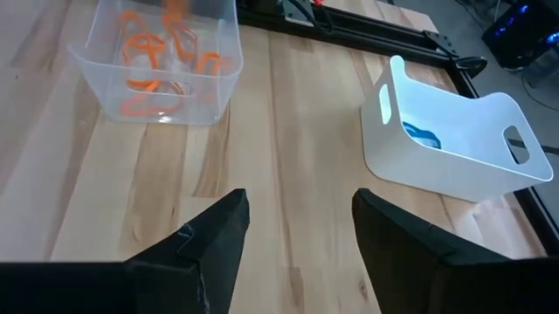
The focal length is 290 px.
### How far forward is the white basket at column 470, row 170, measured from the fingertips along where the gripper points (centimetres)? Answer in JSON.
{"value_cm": 18.3}

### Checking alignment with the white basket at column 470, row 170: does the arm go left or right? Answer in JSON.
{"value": "right"}

